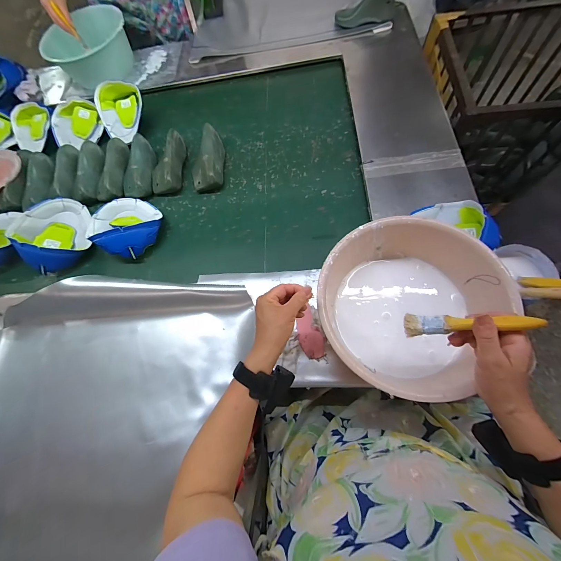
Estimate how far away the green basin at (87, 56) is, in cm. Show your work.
Edges: (39, 51), (124, 20)
Actual size across the view ~ 33.9 cm
Size in the image = sqrt((124 - 39)**2 + (51 - 20)**2) = 90 px
Focal length ~ 270 px
Depth = focal length * actual size / size in the image = 270 * 33.9 / 90 = 101.7 cm
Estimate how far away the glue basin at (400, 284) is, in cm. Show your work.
Edges: (318, 310), (524, 310)
Actual size across the view ~ 37.5 cm
Size in the image = 524 - 318 = 206 px
Depth = focal length * actual size / size in the image = 270 * 37.5 / 206 = 49.2 cm
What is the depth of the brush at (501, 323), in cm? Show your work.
Edges: (403, 325), (547, 325)
Actual size across the view ~ 19.6 cm
Size in the image = 547 - 403 = 144 px
Depth = focal length * actual size / size in the image = 270 * 19.6 / 144 = 36.8 cm
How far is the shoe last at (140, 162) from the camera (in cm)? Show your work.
Edges: (142, 136), (133, 198)
Actual size across the view ~ 19.3 cm
Size in the image = sqrt((142 - 133)**2 + (198 - 136)**2) = 63 px
Depth = focal length * actual size / size in the image = 270 * 19.3 / 63 = 82.7 cm
